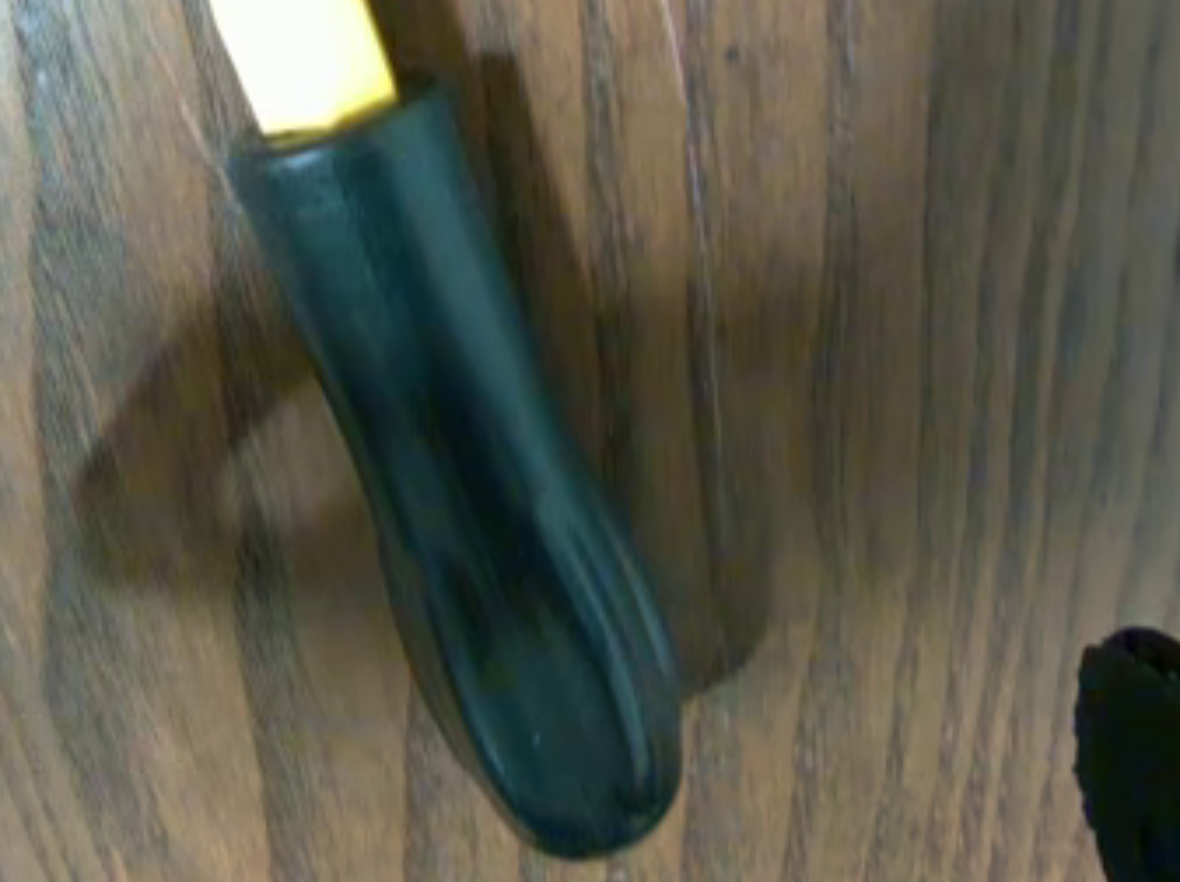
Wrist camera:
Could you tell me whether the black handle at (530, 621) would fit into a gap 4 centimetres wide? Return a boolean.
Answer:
true
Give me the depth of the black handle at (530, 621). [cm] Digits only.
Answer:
9.6
